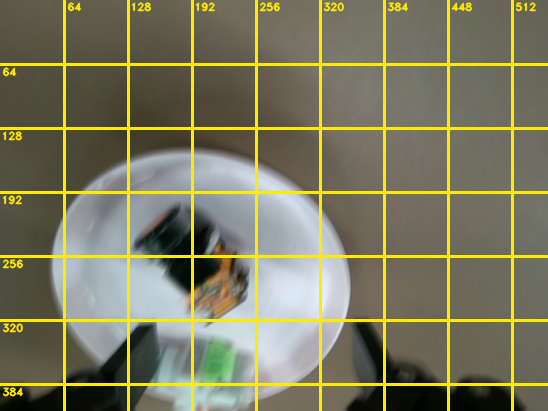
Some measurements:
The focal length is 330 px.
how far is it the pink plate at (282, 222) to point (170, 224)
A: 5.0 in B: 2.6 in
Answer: B
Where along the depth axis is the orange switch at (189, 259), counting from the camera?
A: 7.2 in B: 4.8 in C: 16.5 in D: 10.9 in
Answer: A
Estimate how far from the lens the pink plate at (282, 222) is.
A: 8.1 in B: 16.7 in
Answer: A
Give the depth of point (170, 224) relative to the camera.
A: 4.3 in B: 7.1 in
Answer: B
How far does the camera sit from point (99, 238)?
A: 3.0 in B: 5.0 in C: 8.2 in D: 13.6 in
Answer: C
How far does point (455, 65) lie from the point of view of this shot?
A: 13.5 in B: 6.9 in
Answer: B
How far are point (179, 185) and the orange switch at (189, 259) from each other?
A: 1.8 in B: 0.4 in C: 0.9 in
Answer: A
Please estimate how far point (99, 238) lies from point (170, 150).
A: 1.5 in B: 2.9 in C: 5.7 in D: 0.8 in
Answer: B
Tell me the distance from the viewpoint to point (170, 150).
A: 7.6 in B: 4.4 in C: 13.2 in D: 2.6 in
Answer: A
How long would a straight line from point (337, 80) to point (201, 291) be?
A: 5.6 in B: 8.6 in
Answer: A
